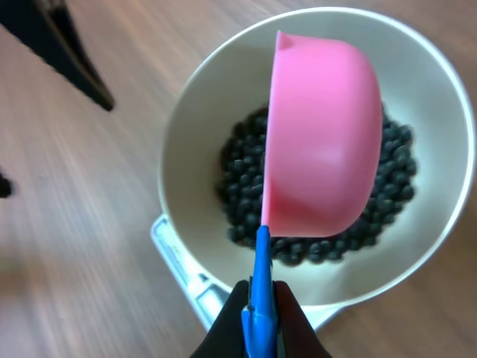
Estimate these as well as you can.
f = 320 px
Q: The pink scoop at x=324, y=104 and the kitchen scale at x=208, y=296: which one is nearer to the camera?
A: The pink scoop.
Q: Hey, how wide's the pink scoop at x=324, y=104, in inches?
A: 1.5 in.
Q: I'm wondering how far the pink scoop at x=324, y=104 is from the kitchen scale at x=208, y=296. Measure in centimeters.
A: 20.3 cm.
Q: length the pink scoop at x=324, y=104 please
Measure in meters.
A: 0.071 m.
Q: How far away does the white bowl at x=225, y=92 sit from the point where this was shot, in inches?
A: 8.8 in.
